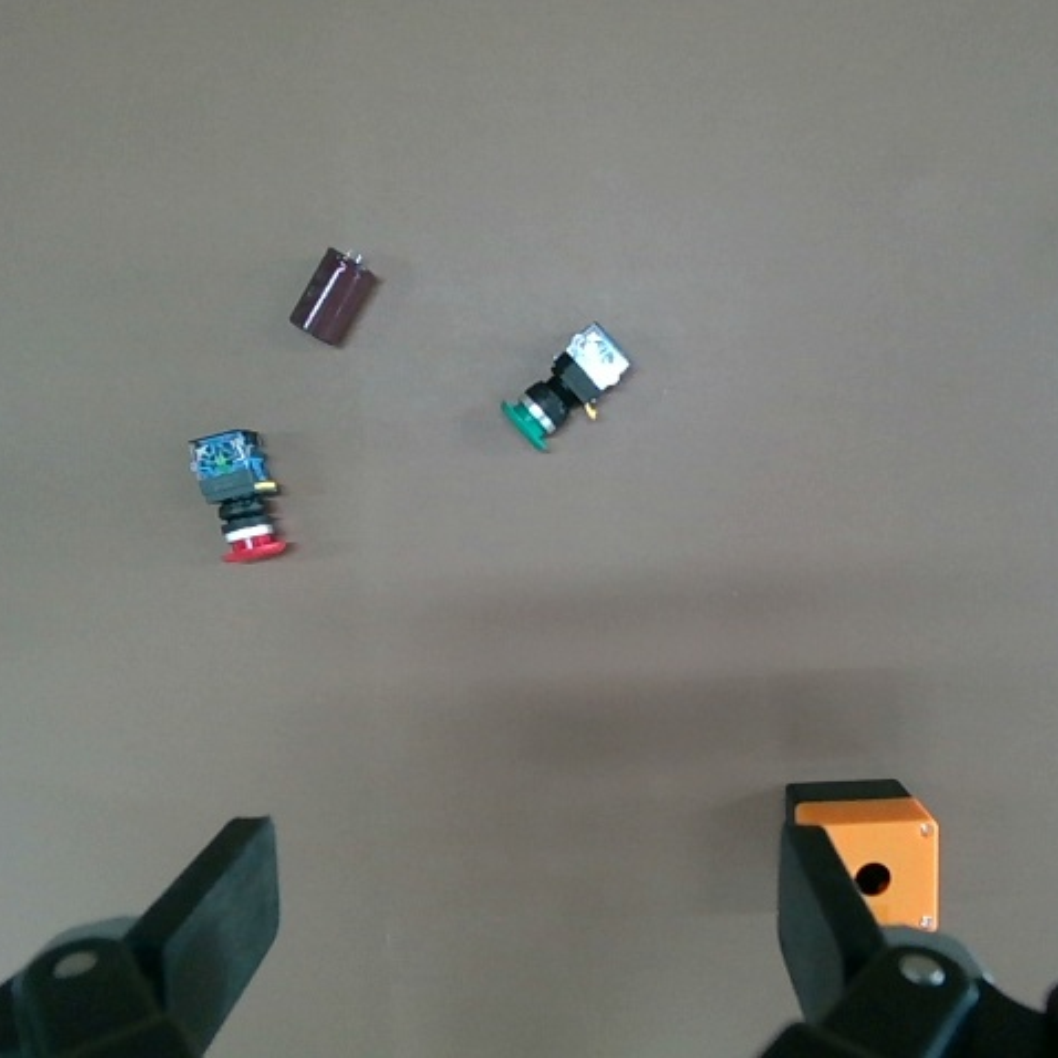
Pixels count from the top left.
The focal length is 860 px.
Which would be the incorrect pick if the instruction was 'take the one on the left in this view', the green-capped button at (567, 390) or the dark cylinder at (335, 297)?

The green-capped button

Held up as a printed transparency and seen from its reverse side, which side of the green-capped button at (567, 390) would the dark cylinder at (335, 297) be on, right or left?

Right

